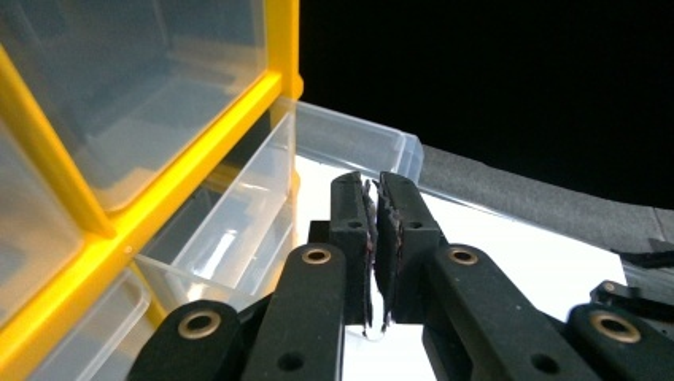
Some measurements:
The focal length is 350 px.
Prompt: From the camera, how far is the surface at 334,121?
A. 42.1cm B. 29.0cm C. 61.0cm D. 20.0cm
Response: D. 20.0cm

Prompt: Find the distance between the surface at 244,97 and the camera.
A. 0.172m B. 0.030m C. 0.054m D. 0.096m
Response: A. 0.172m

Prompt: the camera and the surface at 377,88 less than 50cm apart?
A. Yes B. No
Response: B. No

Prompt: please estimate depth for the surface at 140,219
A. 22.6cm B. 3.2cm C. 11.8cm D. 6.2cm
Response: C. 11.8cm

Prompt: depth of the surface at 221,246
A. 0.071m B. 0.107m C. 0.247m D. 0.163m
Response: D. 0.163m

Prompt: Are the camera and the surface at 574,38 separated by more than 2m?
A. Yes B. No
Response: B. No

